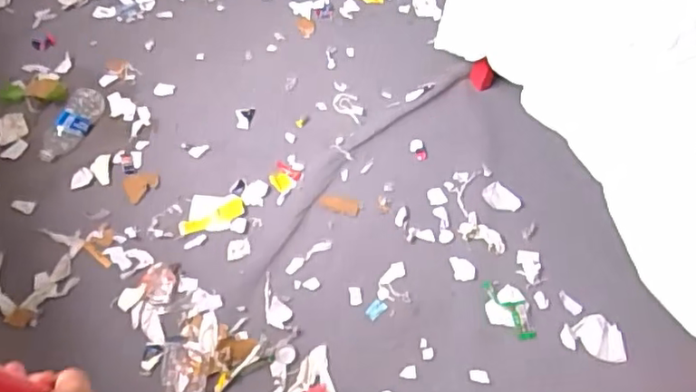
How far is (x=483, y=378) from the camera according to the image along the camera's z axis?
4.068 ft

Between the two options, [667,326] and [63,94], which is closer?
[667,326]

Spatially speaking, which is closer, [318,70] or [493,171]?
[493,171]

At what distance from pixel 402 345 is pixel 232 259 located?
0.426 m

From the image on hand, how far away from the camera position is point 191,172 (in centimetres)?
149.9

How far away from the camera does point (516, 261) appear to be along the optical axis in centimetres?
137.8

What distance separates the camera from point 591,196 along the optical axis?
1410mm

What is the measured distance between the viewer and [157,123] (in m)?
1.577

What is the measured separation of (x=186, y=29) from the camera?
5.895 feet

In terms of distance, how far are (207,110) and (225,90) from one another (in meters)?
0.082

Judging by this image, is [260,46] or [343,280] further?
[260,46]

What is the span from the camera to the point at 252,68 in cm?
172.1

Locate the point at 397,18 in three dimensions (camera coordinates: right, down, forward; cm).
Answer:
(15.2, -54.5, 185.8)

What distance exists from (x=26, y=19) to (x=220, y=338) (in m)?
1.223

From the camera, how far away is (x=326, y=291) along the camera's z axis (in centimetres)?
133.9

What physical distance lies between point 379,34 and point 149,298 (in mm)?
1011

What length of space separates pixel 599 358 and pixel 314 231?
66.3 centimetres

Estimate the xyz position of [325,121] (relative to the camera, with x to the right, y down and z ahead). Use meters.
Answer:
(-0.059, -0.199, 1.606)

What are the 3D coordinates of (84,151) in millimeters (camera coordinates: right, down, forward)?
(-658, -110, 1510)

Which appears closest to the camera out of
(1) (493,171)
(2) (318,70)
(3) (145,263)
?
(3) (145,263)

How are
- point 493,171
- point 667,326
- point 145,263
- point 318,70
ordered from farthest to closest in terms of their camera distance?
point 318,70 > point 493,171 > point 145,263 > point 667,326

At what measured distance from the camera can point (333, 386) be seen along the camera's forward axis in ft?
4.021

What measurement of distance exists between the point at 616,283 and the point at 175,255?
0.961 meters
